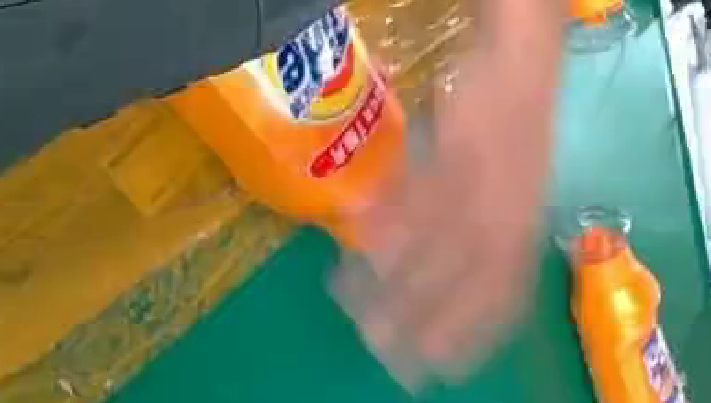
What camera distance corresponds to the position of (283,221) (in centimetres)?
39.1

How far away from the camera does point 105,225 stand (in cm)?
32.6

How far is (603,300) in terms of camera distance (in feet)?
1.870

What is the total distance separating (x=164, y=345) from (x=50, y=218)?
0.071m

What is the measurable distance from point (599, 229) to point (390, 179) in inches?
10.93

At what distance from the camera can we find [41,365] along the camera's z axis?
30.7cm

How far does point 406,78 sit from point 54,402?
248mm

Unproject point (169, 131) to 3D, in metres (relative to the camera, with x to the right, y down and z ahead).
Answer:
(-0.075, -0.030, 0.345)

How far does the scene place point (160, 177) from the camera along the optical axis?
0.342 metres

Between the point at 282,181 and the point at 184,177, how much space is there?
4.9 centimetres

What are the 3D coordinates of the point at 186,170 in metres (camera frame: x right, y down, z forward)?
(-0.069, -0.014, 0.351)

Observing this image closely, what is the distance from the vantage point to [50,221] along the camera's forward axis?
1.017 ft

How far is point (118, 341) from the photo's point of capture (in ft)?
1.079

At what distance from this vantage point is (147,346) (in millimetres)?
339

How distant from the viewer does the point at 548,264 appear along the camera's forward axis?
0.581 m

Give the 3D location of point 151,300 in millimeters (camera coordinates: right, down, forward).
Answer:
(-79, 39, 340)
